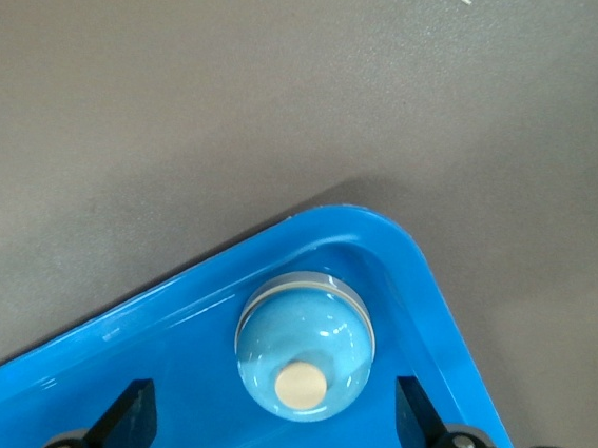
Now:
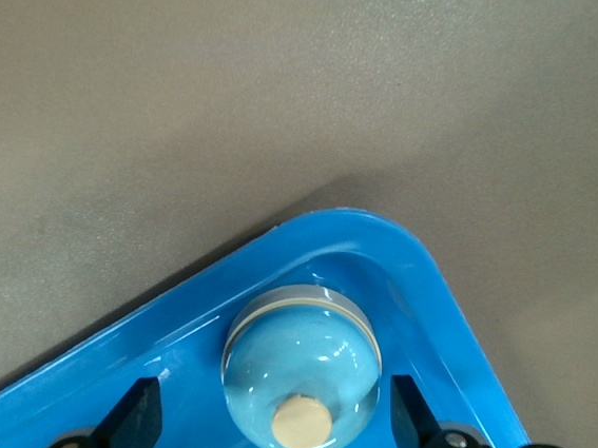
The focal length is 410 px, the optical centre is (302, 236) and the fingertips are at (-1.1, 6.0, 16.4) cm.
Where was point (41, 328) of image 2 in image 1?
[84, 293]
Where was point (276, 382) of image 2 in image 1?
[282, 350]
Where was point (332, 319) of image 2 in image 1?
[334, 302]
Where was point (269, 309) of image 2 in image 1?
[280, 289]
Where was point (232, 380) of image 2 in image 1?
[244, 347]
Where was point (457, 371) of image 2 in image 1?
[439, 354]
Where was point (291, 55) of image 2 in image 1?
[313, 74]
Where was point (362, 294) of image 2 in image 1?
[362, 284]
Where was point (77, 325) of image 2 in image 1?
[114, 293]
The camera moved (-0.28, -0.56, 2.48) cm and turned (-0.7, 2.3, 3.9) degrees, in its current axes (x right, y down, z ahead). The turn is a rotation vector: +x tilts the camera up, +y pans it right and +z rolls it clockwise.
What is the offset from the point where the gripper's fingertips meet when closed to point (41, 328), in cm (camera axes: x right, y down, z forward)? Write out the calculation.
Same point in image 1: (84, 293)
Lens distortion: small
With the camera's turn undone = (84, 293) rotated by (0.7, -2.3, -3.9) degrees = (67, 305)
Parallax in x = 67 - 41 = 26 px
Pixels from centre = 67 - 302 = -235 px
Depth = (focal length × move right - pixels from centre × move ahead) / parallax = (410 × (-0.28) - (-235) × 2.48) / 26 = (-114.8 - (-582.8)) / 26 = 468 / 26 = 18.0 cm
Right of the camera ≈ -11.6 cm
Down from the camera ≈ 4.1 cm
Offset = (right, down, depth) - fingertips = (-11.6, 4.1, 18.0) - (-1.1, 6.0, 16.4) = (-10.5, -1.9, 1.6) cm
Between the fingers? no
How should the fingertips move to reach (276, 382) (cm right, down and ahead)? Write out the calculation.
Same point in image 1: (282, 350)
Lens distortion: small
With the camera's turn undone = (282, 350) rotated by (0.7, -2.3, -3.9) degrees = (273, 347)
Parallax in y = 347 - 382 = -35 px
Pixels from centre = 347 - 236 = 111 px
Depth = (focal length × move down - pixels from centre × move ahead) / parallax = (410 × (-0.56) - 111 × 2.48) / (-35) = (-229.6 - 275.28) / (-35) = -504.88 / (-35) = 14.4 cm
Right of the camera = (x - centre x) × depth / focal length = (276 - 302) × 14.4 / 410 = -0.9 cm
Down from the camera = (y - centre y) × depth / focal length = (382 - 236) × 14.4 / 410 = 5.1 cm
Offset = (right, down, depth) - fingertips = (-0.9, 5.1, 14.4) - (-1.1, 6.0, 16.4) = (0.2, -0.9, -2.0) cm
Between the fingers? maybe
